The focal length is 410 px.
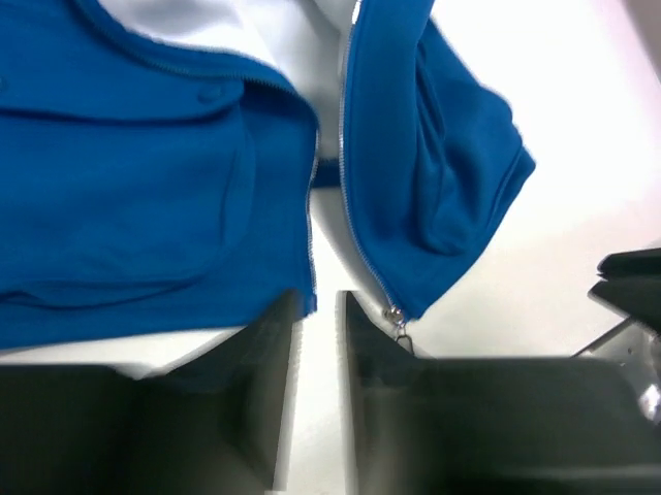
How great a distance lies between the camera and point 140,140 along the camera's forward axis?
241 mm

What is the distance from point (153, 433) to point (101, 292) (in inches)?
8.90

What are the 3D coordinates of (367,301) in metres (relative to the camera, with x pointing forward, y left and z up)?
(0.308, -0.026, -0.037)

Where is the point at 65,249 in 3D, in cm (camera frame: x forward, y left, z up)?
(22.1, 14.8, 0.2)

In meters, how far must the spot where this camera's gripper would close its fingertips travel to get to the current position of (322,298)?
0.147

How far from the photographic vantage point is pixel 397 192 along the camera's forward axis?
28.5 centimetres

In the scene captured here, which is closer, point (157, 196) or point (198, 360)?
point (198, 360)

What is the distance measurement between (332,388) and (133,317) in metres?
0.139

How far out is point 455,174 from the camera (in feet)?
1.120

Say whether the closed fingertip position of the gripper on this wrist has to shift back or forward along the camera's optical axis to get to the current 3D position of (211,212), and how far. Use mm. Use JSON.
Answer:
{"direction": "forward", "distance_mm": 110}

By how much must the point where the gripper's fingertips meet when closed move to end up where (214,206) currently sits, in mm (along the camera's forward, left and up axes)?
(111, 71, 46)

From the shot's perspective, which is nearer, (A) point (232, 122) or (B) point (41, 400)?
(B) point (41, 400)

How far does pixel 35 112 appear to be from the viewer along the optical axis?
0.745ft

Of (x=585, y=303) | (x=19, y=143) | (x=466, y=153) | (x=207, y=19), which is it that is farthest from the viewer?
(x=585, y=303)

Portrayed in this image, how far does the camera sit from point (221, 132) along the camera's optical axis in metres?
0.256

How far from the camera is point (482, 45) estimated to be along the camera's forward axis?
415 mm

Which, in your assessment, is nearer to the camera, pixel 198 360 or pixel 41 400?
pixel 41 400

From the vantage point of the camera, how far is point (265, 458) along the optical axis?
0.074 m

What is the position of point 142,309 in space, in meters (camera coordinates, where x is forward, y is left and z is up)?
(0.247, 0.118, -0.035)

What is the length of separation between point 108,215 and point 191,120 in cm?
7.7

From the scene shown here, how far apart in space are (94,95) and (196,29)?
0.077 meters

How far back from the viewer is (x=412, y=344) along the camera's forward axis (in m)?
0.313

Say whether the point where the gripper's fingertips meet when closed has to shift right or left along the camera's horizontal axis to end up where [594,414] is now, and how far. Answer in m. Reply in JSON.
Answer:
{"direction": "right", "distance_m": 0.027}

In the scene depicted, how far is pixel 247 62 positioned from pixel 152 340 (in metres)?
0.187

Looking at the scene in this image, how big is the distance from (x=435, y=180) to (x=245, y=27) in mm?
162

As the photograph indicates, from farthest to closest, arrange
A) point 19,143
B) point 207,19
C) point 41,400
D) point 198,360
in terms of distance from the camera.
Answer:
1. point 207,19
2. point 19,143
3. point 198,360
4. point 41,400

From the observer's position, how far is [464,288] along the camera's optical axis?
342mm
